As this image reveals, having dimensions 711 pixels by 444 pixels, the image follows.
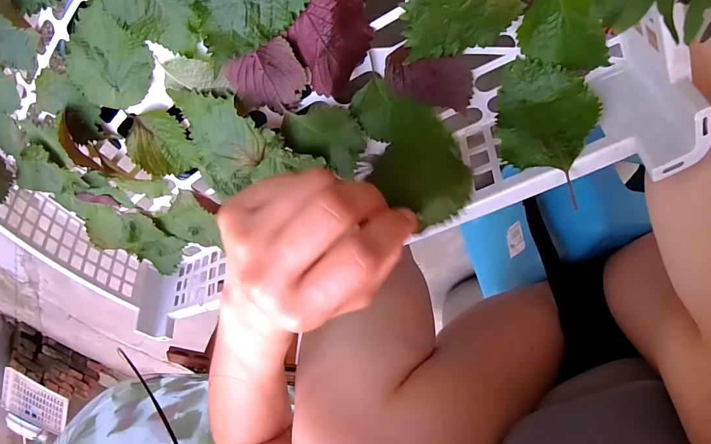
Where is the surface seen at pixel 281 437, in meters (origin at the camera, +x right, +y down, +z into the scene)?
(-0.071, 0.180, 0.298)

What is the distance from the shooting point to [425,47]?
21.7cm

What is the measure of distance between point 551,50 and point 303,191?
0.175m

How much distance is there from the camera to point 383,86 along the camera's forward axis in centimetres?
24.3

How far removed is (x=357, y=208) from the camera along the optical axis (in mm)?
169

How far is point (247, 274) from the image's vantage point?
17.4cm

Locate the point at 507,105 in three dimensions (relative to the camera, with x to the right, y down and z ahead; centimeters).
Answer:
(9.9, -7.7, 24.2)

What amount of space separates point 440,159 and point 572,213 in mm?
297

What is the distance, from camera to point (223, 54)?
20.9 centimetres

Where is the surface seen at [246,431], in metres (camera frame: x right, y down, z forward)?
(-0.102, 0.177, 0.299)

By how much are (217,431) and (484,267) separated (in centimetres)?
47.1

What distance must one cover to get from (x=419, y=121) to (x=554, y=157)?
0.084 meters

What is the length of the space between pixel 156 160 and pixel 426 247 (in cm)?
74.0

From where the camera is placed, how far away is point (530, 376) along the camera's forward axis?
0.286m

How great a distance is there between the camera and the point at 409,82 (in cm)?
23.9

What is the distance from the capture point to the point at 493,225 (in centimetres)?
59.8

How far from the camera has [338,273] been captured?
163 millimetres
